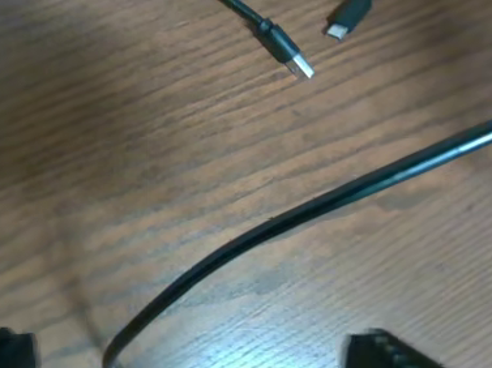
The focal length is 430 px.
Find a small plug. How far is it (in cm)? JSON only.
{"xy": [277, 42], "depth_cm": 21.0}
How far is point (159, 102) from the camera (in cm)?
20.5
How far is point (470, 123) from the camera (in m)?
0.233
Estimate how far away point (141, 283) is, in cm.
19.9
